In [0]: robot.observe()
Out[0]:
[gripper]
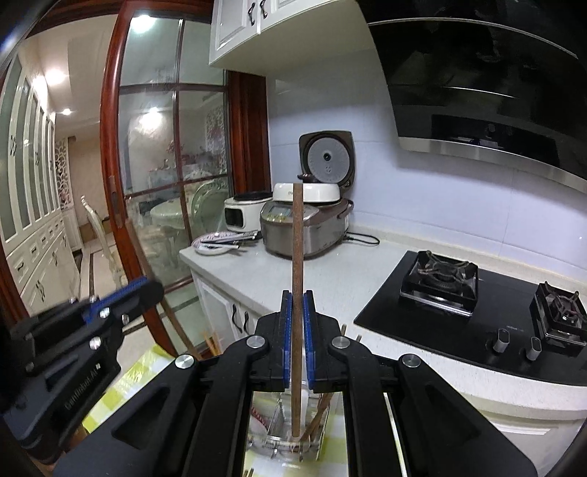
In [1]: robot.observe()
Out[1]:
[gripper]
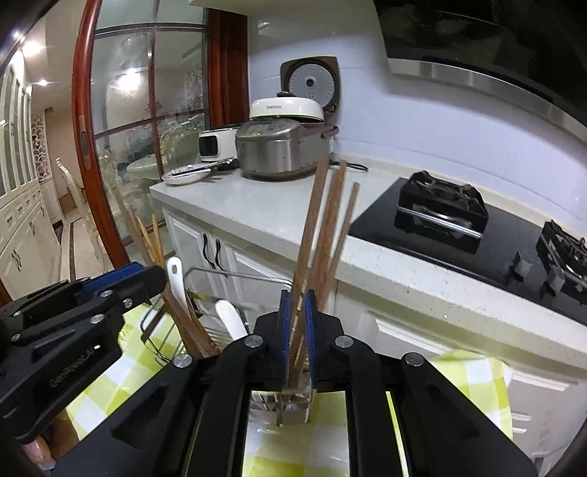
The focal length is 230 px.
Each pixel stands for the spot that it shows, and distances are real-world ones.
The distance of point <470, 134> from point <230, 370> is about 84 centimeters.
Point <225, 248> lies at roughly 57 centimeters from the camera.
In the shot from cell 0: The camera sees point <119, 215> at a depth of 73 centimeters.
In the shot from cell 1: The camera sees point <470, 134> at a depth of 51 centimeters.
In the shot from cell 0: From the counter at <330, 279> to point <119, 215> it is 87 centimeters.
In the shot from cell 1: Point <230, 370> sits 6 centimeters from the camera.
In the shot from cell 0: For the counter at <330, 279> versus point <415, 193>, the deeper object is point <415, 193>.
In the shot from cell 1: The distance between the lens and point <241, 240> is 50 centimeters.
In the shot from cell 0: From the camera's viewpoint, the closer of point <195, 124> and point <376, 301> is point <376, 301>.
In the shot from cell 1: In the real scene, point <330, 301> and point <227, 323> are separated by 28 centimeters, point to point.
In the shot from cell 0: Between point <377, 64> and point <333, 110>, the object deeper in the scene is point <333, 110>.
